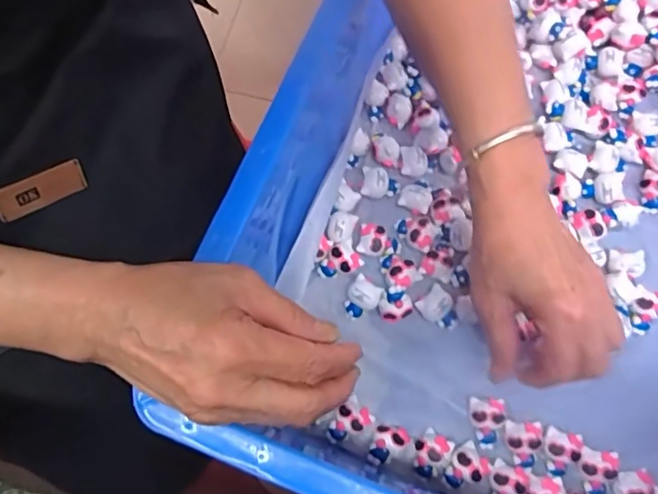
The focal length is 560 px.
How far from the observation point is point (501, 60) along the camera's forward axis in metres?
0.326

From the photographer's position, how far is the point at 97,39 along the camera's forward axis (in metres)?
0.373

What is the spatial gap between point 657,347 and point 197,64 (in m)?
0.421

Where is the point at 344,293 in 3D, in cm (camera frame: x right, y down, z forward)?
(1.2, 3.8, 45.2)

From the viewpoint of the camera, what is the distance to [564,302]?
1.036ft

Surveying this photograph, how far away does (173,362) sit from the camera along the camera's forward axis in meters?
0.254

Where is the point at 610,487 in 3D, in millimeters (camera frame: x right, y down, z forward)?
(198, 169, 392)

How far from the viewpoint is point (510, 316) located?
1.127ft

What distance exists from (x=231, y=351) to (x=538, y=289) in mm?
181

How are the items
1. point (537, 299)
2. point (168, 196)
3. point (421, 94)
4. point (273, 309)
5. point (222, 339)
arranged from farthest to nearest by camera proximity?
point (421, 94)
point (168, 196)
point (537, 299)
point (273, 309)
point (222, 339)

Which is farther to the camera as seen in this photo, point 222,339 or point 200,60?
point 200,60

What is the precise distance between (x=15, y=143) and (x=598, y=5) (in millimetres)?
484

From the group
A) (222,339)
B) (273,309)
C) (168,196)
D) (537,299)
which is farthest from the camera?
(168,196)

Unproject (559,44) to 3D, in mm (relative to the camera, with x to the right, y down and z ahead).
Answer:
(195, -172, 476)

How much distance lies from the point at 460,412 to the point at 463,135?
0.681 feet

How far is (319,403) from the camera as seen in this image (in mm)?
268

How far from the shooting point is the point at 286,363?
0.256 meters

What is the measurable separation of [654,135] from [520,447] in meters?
0.287

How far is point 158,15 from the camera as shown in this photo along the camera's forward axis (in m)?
0.409

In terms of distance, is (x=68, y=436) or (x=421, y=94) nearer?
(x=68, y=436)

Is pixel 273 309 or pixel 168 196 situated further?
pixel 168 196

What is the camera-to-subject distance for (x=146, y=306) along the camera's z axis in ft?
0.863

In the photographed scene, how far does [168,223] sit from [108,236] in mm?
47
